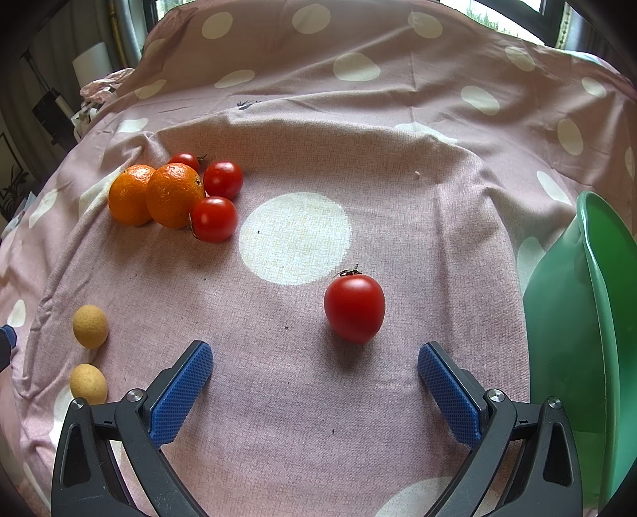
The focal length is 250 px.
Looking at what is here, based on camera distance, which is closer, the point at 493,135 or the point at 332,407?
the point at 332,407

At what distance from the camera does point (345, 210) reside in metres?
0.152

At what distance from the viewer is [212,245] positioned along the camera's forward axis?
5.48 inches

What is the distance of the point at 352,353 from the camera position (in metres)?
0.109

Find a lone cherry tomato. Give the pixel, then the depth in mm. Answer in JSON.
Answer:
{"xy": [354, 308], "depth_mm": 99}

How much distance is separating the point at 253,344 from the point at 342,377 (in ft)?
0.145

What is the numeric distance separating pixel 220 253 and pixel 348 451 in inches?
4.92

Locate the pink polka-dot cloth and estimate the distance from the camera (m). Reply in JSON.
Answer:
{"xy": [398, 167], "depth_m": 0.155}

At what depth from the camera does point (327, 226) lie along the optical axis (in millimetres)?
146

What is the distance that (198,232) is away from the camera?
0.413 ft

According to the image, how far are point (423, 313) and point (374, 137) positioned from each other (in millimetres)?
124

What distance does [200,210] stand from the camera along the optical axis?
12.4 centimetres

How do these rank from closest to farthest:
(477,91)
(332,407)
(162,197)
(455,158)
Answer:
1. (332,407)
2. (162,197)
3. (455,158)
4. (477,91)

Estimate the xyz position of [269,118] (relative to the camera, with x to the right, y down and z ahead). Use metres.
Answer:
(-0.037, -0.118, 0.158)

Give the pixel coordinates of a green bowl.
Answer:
(597, 318)

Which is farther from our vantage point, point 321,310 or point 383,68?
point 383,68

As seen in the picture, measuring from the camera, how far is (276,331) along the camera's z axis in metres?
0.115

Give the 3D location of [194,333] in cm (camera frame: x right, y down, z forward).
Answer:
(-6.3, 3.1, 11.3)

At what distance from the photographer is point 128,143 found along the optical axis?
0.151 meters

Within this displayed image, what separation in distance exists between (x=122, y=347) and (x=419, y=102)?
0.380 metres
